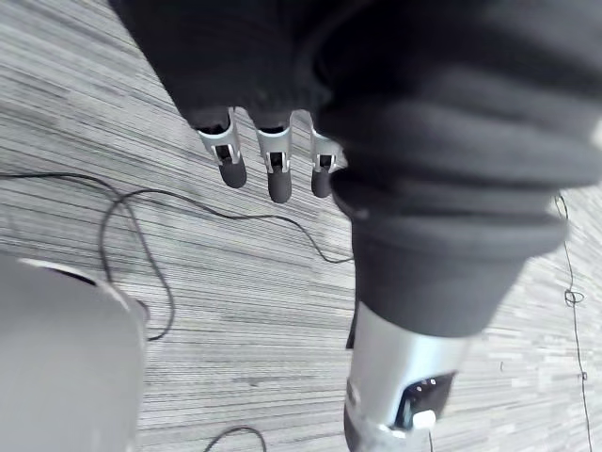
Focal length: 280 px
Q: how far away is the surface at [98, 437] from the camera in this shot
In millimeters, please. A rough figure will do. Number only.
A: 166
Q: Quick one: depth of the surface at [83, 91]? In millimeters, please. A rough figure will do. Number only.
A: 500
Q: The surface at [343, 229] is how far from the camera? In millimeters, please. A rough figure will do. Number only.
A: 818
